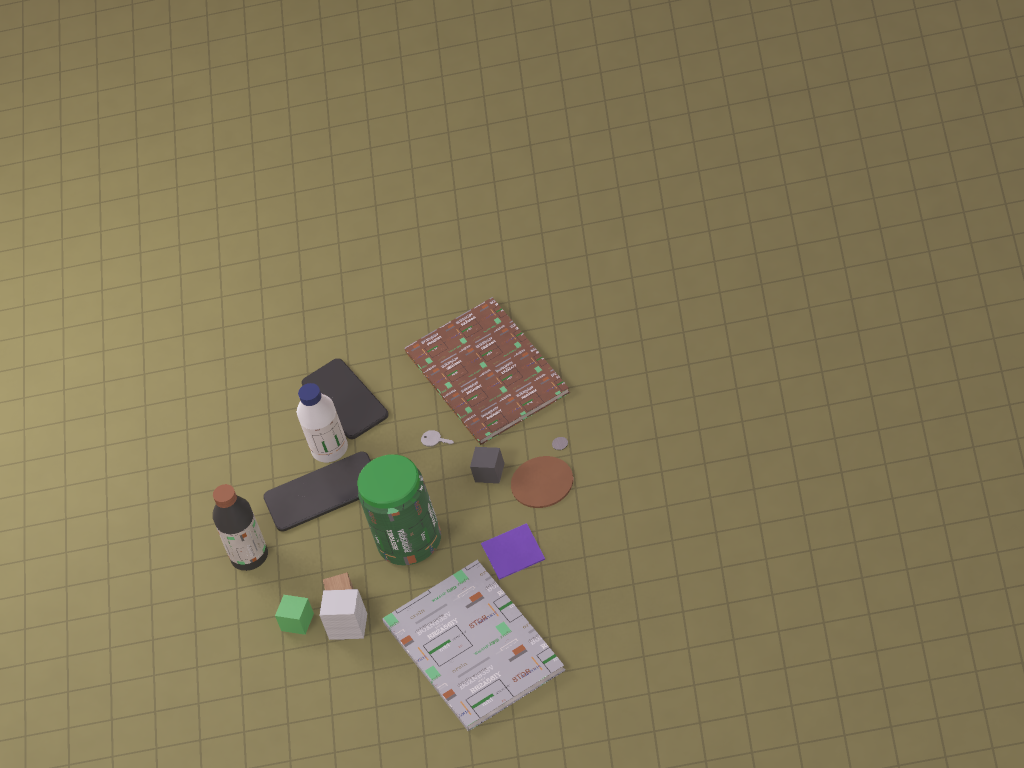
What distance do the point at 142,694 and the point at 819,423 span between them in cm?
98.5

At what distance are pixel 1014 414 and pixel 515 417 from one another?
0.687 meters

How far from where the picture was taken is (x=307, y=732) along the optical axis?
472.7cm

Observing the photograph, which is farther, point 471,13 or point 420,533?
point 471,13

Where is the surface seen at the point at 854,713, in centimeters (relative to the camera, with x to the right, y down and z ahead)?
(43.6, 42.0, 458.2)

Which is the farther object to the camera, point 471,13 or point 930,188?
point 471,13

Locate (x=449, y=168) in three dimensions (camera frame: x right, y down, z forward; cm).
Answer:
(-9.3, -31.9, 532.8)

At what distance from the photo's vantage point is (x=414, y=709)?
4717 mm

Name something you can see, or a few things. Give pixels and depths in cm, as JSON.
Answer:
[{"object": "phone", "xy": [348, 398], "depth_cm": 506.9}, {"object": "book", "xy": [473, 645], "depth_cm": 475.0}]

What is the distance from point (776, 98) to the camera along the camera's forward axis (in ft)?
17.358

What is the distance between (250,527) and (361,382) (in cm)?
32.7

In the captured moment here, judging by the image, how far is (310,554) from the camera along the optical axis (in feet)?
16.126

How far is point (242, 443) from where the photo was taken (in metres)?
5.065

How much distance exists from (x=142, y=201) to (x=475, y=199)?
0.518m

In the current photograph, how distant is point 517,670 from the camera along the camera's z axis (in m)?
4.710

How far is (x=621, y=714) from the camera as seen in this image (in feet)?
15.254

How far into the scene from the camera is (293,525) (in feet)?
16.225
